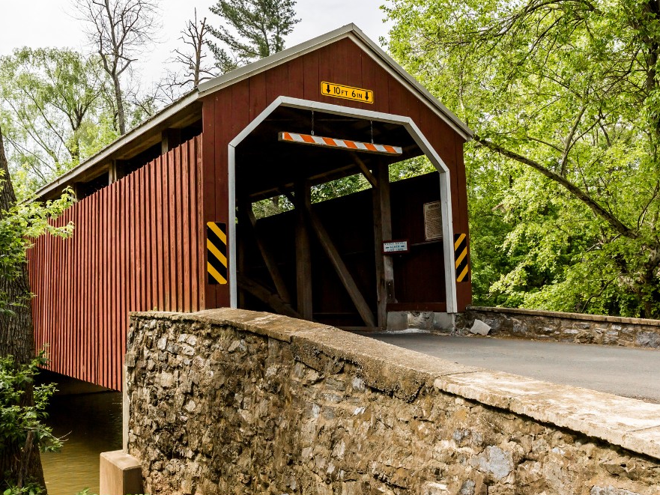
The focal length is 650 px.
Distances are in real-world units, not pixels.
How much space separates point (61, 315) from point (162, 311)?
3.88 m

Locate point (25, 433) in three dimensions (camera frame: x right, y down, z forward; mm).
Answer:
(-2585, 1592, 5668)

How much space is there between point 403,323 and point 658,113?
15.1 ft

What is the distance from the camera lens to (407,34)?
12588mm

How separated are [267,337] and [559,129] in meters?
10.6

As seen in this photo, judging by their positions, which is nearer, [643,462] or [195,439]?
[643,462]

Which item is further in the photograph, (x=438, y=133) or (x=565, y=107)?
(x=565, y=107)

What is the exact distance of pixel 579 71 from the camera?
10295 mm

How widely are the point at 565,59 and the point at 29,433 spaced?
902cm

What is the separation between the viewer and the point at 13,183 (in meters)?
7.24

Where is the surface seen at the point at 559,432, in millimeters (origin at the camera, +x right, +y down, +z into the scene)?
(912, 734, 2508)

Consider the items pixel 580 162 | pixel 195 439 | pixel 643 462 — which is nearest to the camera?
pixel 643 462

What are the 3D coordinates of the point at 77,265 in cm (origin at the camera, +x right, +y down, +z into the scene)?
(-378, 27, 997)

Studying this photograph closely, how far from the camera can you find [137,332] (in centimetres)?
769

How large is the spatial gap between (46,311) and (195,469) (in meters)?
6.22

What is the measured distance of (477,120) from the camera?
1267cm

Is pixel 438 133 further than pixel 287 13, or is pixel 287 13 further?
pixel 287 13

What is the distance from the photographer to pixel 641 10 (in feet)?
29.2

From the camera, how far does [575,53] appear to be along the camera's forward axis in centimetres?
1039

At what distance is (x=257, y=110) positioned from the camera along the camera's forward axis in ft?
23.4

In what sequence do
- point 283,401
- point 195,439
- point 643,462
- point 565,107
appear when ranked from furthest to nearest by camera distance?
1. point 565,107
2. point 195,439
3. point 283,401
4. point 643,462

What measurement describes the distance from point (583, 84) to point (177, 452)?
841 centimetres

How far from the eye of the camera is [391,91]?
796 centimetres
